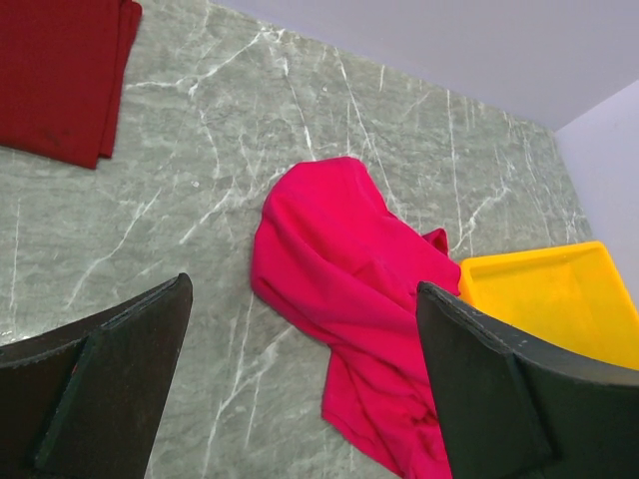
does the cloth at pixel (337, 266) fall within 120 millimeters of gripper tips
No.
